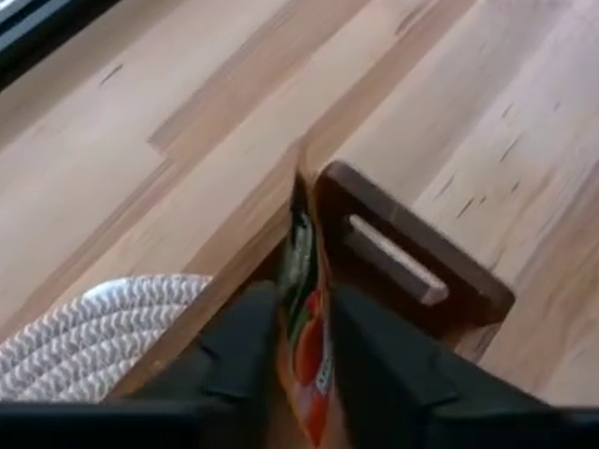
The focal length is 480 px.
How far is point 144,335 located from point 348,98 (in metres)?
0.150

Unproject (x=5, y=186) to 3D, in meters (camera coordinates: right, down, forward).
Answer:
(-0.132, -0.017, 0.206)

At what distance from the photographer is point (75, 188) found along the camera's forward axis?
8.28 inches

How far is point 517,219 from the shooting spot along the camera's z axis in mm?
235

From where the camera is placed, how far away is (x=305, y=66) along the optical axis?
9.86 inches

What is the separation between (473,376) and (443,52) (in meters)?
0.235

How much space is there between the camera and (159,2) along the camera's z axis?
252mm

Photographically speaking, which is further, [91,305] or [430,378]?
[91,305]

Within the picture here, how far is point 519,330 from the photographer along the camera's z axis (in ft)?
0.708

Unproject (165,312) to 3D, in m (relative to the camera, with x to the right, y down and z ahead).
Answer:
(-0.054, 0.036, 0.191)

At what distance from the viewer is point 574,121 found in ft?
0.852

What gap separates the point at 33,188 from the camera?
0.207 m

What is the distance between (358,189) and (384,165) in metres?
0.092

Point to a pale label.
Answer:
(302,342)

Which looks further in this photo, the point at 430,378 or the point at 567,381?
the point at 567,381

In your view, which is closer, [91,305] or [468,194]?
[91,305]

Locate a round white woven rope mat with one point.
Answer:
(85, 342)

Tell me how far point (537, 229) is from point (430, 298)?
0.343 feet

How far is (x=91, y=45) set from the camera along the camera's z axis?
0.778ft
